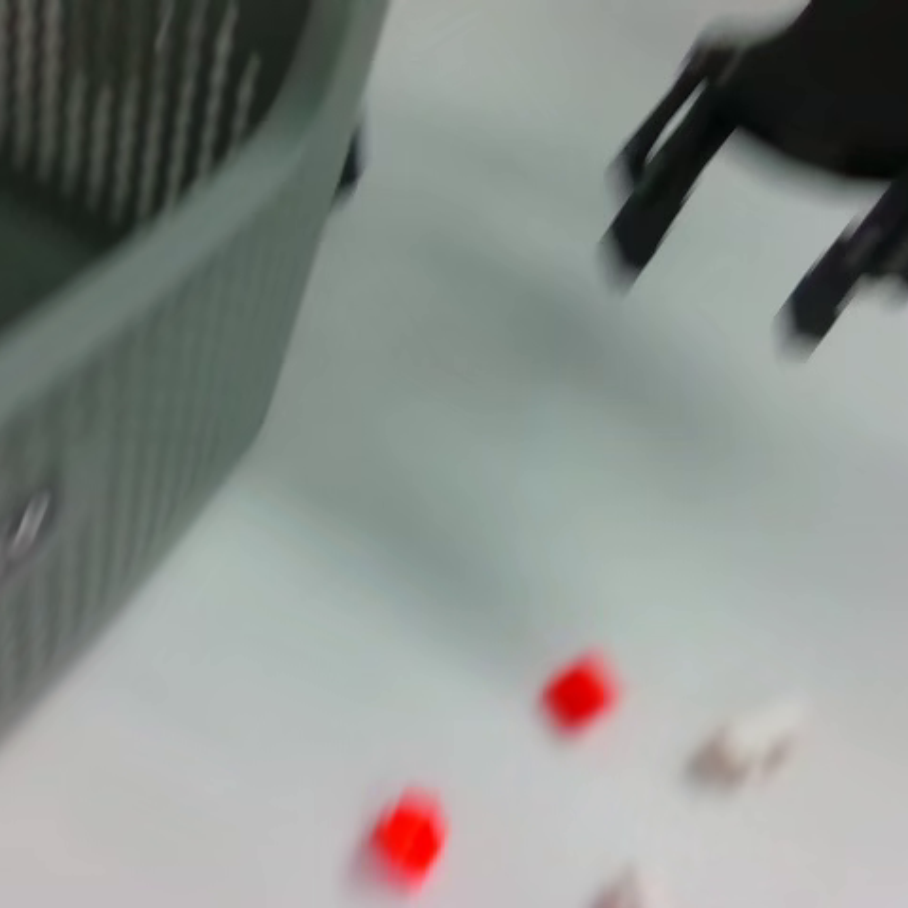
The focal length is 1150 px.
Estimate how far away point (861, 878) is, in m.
0.322
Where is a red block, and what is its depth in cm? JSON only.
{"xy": [581, 691], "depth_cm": 33.4}
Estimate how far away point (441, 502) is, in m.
0.370
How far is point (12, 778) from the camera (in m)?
0.286
